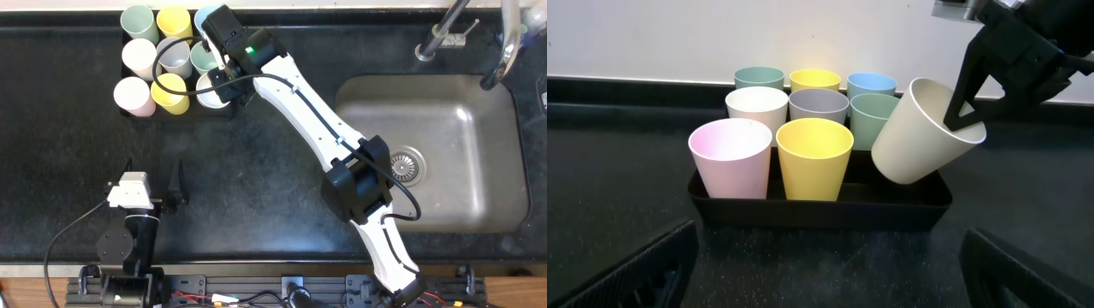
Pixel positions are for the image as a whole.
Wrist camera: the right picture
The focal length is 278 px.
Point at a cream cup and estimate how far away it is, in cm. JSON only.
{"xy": [922, 133], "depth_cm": 24.3}
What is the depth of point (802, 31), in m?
0.492
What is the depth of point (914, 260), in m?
0.270
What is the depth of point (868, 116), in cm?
33.5
